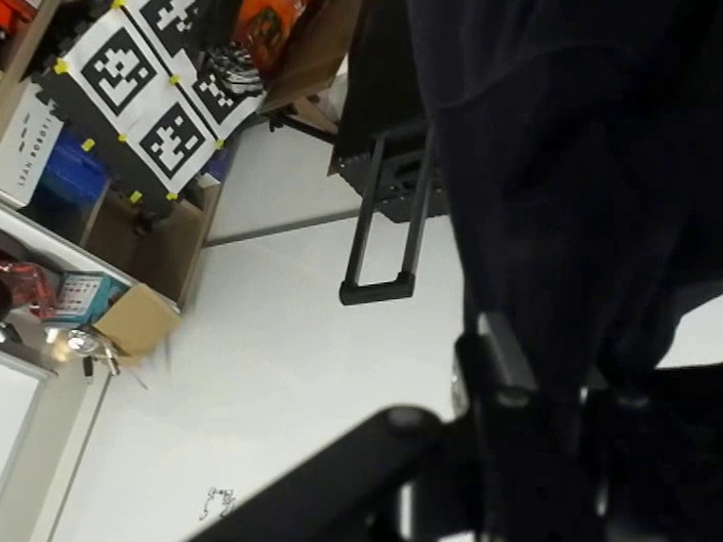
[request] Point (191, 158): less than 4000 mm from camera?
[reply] Yes.
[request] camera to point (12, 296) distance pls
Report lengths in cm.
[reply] 205.7 cm or so.
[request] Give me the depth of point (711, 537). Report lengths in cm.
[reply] About 8.9 cm from the camera.
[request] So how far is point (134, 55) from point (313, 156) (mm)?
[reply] I'd say 551 mm.
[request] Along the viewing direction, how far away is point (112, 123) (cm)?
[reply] 207.5 cm or so.
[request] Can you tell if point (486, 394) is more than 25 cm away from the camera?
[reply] No.
